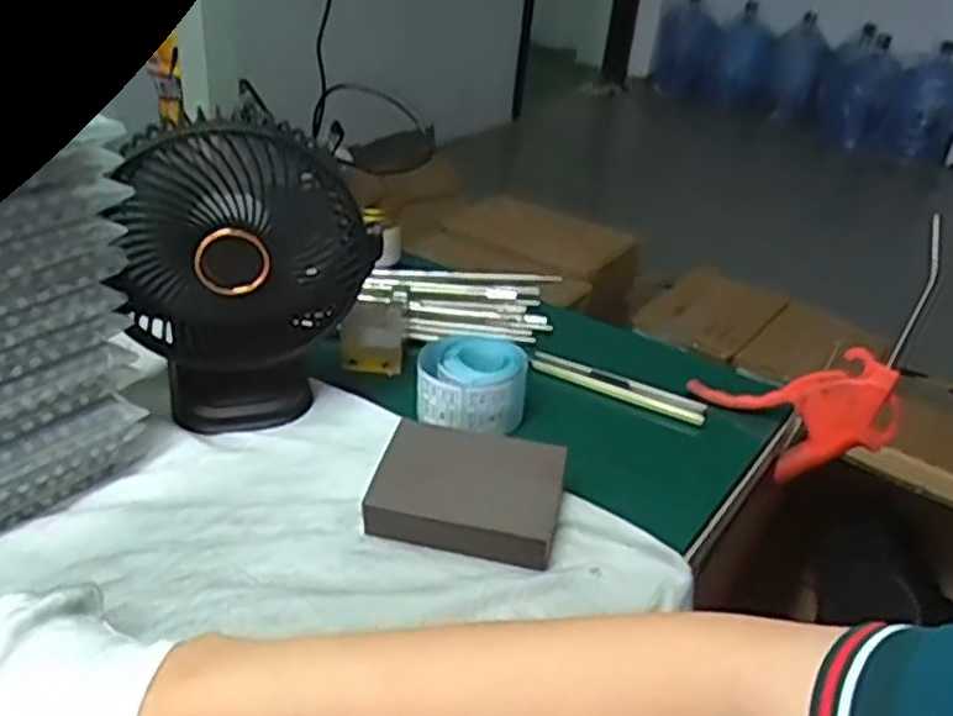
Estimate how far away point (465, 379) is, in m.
0.53
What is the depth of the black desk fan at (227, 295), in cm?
50.8
